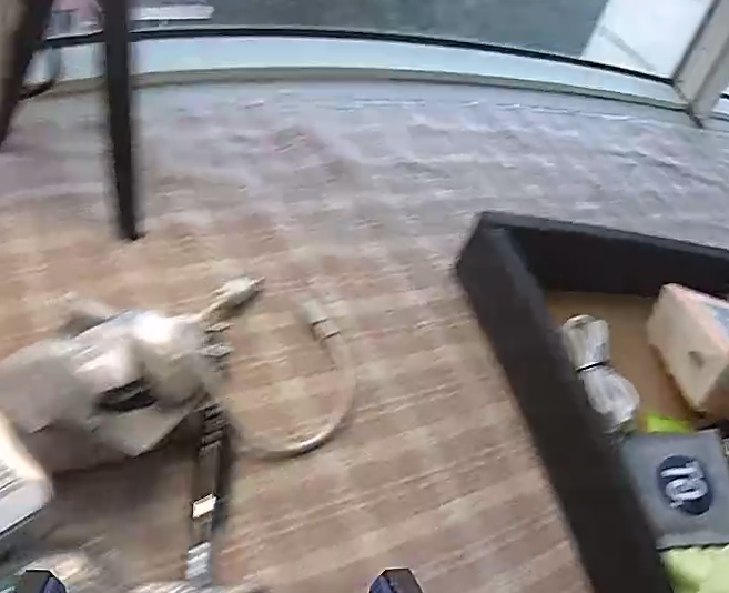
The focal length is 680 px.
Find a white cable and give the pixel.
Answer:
(348, 390)

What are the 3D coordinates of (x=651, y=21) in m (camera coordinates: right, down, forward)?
(0.378, -0.356, 0.772)

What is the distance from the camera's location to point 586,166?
60.0 centimetres

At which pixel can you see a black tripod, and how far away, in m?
(118,40), 0.294 m

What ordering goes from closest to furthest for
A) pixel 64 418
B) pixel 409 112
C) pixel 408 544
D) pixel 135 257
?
1. pixel 64 418
2. pixel 408 544
3. pixel 135 257
4. pixel 409 112

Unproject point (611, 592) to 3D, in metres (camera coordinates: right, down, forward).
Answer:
(0.118, 0.126, 0.276)

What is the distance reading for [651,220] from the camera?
0.578m

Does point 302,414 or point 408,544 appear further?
point 302,414

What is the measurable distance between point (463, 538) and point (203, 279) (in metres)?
0.178

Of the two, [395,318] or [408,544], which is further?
[395,318]

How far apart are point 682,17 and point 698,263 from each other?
515 mm

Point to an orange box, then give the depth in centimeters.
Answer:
(719, 350), 36.6 centimeters

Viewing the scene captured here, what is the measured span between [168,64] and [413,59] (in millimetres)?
229

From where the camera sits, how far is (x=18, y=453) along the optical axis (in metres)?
0.214

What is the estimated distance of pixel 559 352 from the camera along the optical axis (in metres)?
0.322

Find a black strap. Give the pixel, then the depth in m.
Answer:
[202, 519], 0.241 m

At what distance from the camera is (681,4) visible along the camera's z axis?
0.776 m

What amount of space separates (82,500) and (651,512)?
269mm

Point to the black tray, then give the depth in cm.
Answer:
(563,408), 31.8 cm

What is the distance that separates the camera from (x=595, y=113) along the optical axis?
2.341 ft

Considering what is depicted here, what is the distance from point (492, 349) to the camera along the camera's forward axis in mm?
372

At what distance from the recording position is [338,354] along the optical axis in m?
0.333
